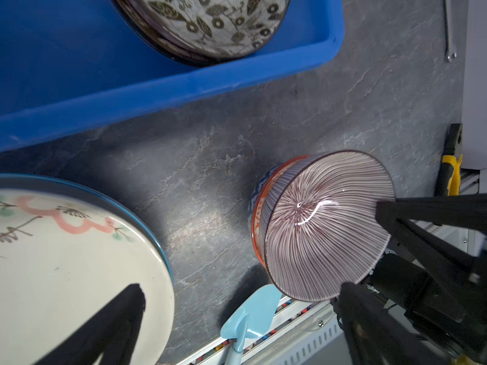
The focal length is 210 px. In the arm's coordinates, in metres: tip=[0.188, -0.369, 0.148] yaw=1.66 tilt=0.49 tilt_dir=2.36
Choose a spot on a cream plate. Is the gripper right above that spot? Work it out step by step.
Cream plate: at (41, 256)
Going straight down, the gripper lands at: (186, 211)
Error right in the image ≈ -0.109 m
Error up in the image ≈ -0.010 m
Image right, in the arm's axes = (cos(yaw), sin(yaw)) = (cos(1.66), sin(1.66)) = (-0.089, 0.996)
Image up, in the arm's axes = (-sin(yaw), cos(yaw)) = (-0.996, -0.089)
Move = error right · image right + error up · image up = -0.109 · (-0.089, 0.996) + (-0.010) · (-0.996, -0.089) = (0.020, -0.108) m
New position = tip + move = (0.188, -0.369) + (0.020, -0.108) = (0.208, -0.477) m
Distance to move = √(0.020² + (-0.108)²) = 0.110 m
Lined up (within 0.02 m)? 0.110 ≥ 0.02, so no
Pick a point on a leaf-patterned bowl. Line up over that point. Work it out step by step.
Leaf-patterned bowl: at (219, 29)
Going straight down, the gripper lands at: (186, 211)
Error right in the image ≈ 0.020 m
Error up in the image ≈ 0.142 m
Image right, in the arm's axes = (cos(yaw), sin(yaw)) = (cos(1.66), sin(1.66)) = (-0.089, 0.996)
Image up, in the arm's axes = (-sin(yaw), cos(yaw)) = (-0.996, -0.089)
Move = error right · image right + error up · image up = 0.020 · (-0.089, 0.996) + 0.142 · (-0.996, -0.089) = (-0.143, 0.007) m
New position = tip + move = (0.188, -0.369) + (-0.143, 0.007) = (0.045, -0.362) m
Distance to move = √((-0.143)² + 0.007²) = 0.143 m
Lined up before moving (within 0.02 m)? 0.143 ≥ 0.02, so no
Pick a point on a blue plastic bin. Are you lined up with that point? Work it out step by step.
Blue plastic bin: at (49, 70)
Going straight down, the gripper lands at: (186, 211)
Error right in the image ≈ -0.098 m
Error up in the image ≈ 0.117 m
Image right, in the arm's axes = (cos(yaw), sin(yaw)) = (cos(1.66), sin(1.66)) = (-0.089, 0.996)
Image up, in the arm's axes = (-sin(yaw), cos(yaw)) = (-0.996, -0.089)
Move = error right · image right + error up · image up = -0.098 · (-0.089, 0.996) + 0.117 · (-0.996, -0.089) = (-0.108, -0.108) m
New position = tip + move = (0.188, -0.369) + (-0.108, -0.108) = (0.080, -0.477) m
Distance to move = √((-0.108)² + (-0.108)²) = 0.153 m
Lined up (within 0.02 m)? 0.153 ≥ 0.02, so no
